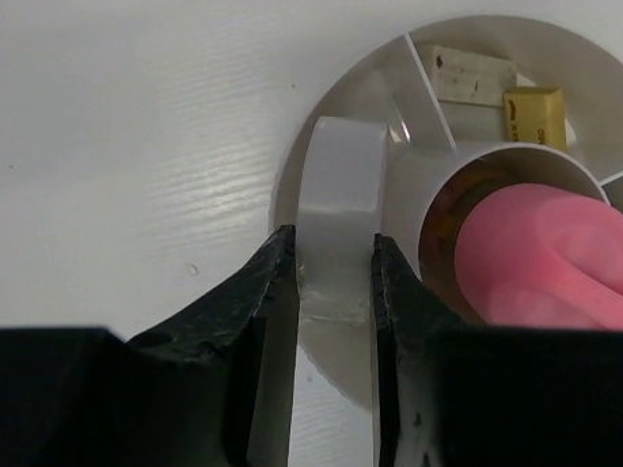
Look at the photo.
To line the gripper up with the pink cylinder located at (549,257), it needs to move 5 cm to the right.
